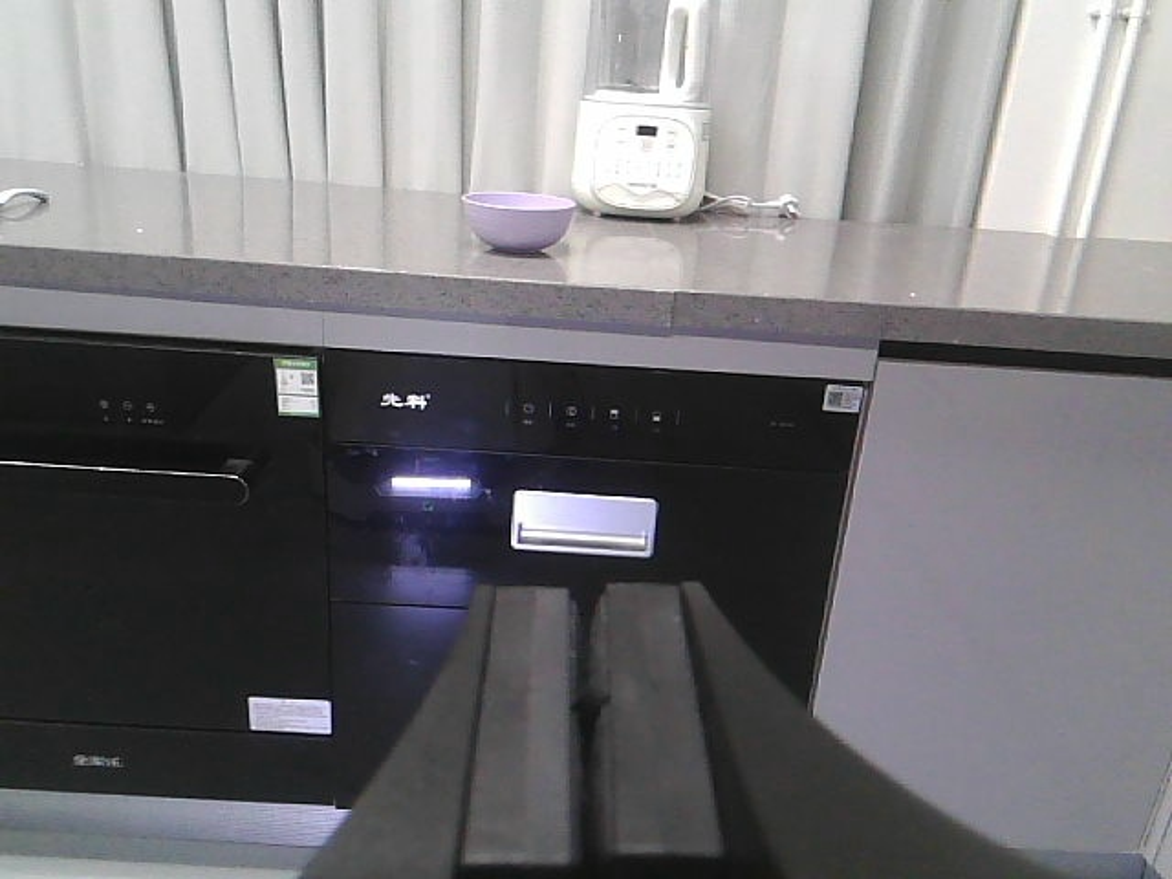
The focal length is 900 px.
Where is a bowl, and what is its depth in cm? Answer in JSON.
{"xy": [510, 220], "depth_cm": 100.3}
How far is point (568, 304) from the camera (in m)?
0.93
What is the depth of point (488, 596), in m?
0.11
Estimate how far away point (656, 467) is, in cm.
101.2
